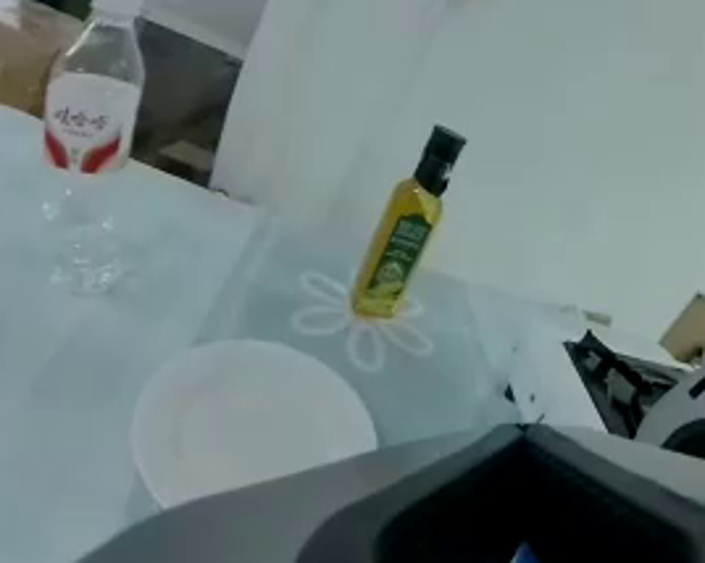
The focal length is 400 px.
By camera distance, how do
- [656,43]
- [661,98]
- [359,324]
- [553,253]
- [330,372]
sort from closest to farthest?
[330,372]
[359,324]
[656,43]
[661,98]
[553,253]

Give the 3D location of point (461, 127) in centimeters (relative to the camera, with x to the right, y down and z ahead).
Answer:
(26.0, -39.6, 94.4)

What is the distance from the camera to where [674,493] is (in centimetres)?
5.7

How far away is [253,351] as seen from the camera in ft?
1.053

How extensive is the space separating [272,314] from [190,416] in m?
0.139

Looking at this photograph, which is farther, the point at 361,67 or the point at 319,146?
the point at 319,146

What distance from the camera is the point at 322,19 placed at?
33.77 inches

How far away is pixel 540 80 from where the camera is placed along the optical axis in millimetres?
842

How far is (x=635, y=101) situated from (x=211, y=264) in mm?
1077

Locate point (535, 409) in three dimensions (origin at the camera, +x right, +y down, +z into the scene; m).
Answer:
(0.145, 0.112, 0.304)

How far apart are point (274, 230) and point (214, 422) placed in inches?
11.14

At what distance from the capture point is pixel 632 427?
10.12 inches

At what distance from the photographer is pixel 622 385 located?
296 millimetres

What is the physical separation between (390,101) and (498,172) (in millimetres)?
343

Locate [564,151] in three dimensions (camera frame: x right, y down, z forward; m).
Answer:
(0.555, -0.358, 0.928)

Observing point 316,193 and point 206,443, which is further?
point 316,193

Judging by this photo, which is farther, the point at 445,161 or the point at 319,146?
the point at 319,146

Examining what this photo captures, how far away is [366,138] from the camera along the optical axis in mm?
998

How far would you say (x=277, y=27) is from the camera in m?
0.868

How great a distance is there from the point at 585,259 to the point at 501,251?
292 millimetres

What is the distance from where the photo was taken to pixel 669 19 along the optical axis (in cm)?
67.1

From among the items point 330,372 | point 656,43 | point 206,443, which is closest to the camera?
point 206,443

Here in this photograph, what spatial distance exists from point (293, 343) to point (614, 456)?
0.310 metres
